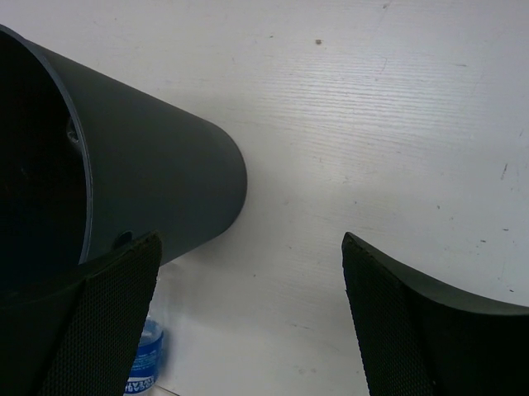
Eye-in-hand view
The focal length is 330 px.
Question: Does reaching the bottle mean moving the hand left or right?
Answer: Left.

